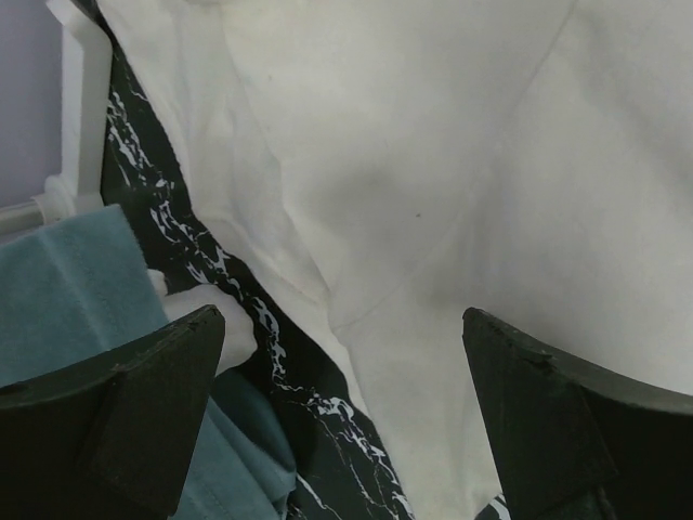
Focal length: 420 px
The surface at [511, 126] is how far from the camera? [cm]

13.7 cm.

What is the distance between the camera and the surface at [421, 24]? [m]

0.144 m.

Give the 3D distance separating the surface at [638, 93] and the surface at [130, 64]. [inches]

10.8 in.

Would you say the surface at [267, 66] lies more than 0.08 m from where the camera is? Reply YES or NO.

YES.

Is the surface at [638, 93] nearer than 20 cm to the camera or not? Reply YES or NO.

YES.

